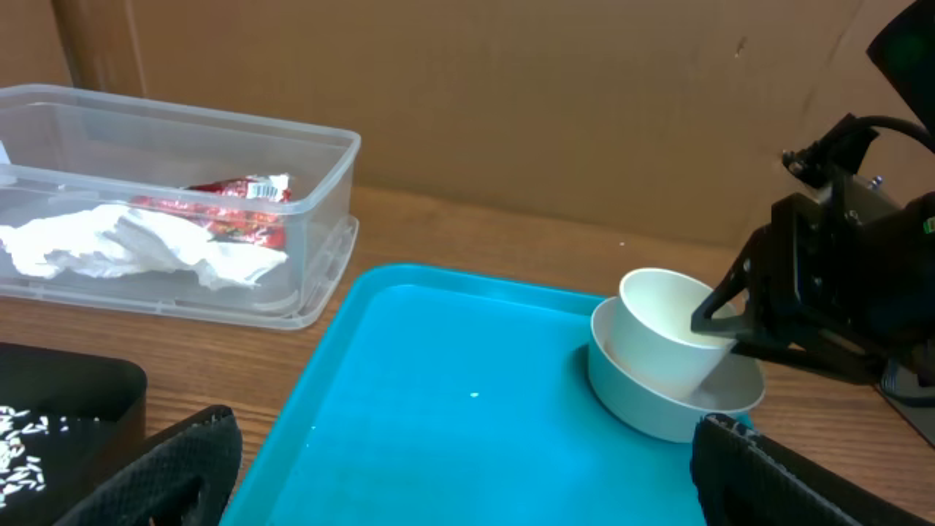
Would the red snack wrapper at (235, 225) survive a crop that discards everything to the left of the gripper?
No.
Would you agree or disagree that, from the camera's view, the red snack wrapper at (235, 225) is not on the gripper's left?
Disagree.
